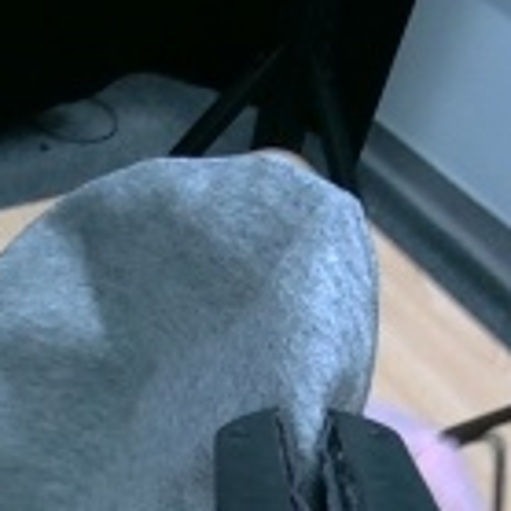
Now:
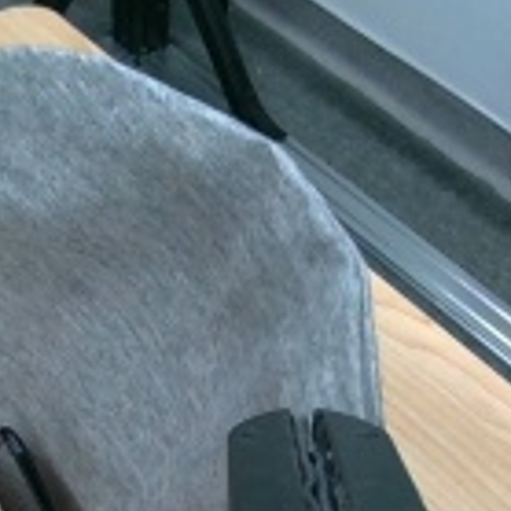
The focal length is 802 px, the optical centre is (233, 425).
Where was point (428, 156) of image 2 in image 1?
out of view
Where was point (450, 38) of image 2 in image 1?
out of view
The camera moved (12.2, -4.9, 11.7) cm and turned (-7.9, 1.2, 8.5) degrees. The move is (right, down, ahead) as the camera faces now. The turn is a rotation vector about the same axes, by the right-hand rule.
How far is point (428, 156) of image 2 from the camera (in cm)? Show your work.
In image 1: out of view, so can't triangulate
Depth: about 142.3 cm
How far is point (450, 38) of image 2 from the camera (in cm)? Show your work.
In image 1: out of view, so can't triangulate
Depth: about 135.9 cm
